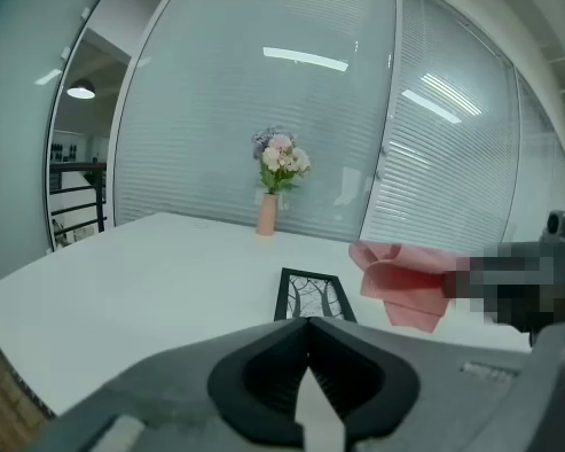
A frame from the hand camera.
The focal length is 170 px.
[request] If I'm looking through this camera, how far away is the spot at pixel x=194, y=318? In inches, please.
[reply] 7in or so.
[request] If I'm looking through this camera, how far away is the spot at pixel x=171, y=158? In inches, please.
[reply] 23in or so.
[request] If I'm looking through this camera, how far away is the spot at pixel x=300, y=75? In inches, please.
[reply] 20in or so.
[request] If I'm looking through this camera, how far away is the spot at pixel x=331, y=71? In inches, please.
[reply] 19in or so.
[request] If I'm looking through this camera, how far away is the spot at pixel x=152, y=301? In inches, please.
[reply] 8in or so.
